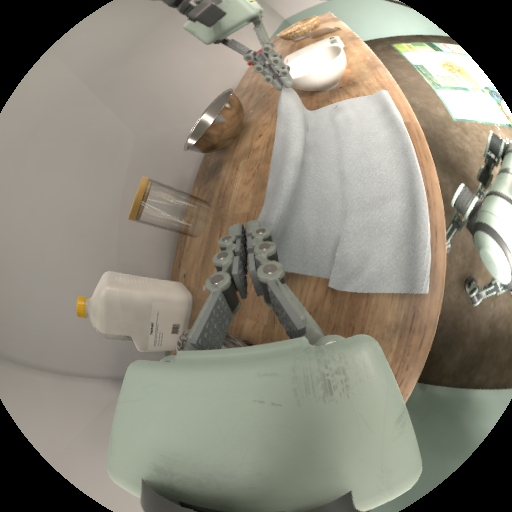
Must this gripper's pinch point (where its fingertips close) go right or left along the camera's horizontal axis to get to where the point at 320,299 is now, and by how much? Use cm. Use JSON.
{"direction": "right", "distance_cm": 8.0}

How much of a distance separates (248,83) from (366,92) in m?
0.62

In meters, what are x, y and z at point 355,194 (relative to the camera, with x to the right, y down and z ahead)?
(0.115, -0.071, 0.174)

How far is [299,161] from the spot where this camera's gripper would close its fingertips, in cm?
11.7

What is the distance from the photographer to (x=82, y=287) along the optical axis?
12.65 inches

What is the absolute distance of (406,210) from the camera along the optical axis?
0.13m

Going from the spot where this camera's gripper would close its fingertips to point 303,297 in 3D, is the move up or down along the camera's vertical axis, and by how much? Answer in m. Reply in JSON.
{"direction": "down", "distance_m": 0.061}

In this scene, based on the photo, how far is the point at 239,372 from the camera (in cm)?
3.7

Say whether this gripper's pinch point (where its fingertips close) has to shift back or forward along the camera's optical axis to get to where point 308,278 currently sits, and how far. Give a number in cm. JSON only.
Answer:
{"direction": "forward", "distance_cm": 5.4}

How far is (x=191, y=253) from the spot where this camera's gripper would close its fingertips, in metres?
0.33

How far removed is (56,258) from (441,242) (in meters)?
0.74

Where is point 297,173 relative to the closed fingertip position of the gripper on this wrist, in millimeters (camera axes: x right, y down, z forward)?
(54, -80, 30)

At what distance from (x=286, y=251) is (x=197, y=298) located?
26.2 centimetres

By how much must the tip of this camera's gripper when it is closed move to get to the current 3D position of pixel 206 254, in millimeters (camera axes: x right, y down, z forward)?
(-101, 9, 229)

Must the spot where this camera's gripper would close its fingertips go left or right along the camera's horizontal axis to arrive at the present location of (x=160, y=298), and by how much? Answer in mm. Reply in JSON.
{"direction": "left", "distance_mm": 190}

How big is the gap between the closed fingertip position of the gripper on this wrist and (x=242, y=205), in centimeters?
19.2

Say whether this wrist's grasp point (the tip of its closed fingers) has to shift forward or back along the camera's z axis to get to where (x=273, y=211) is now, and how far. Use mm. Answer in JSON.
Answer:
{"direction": "forward", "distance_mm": 21}

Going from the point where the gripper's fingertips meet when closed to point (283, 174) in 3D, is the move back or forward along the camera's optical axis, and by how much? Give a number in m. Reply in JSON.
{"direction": "forward", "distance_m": 0.028}

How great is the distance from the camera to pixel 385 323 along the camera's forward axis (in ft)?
0.43

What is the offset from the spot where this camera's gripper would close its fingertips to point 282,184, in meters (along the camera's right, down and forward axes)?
(0.035, -0.063, 0.025)
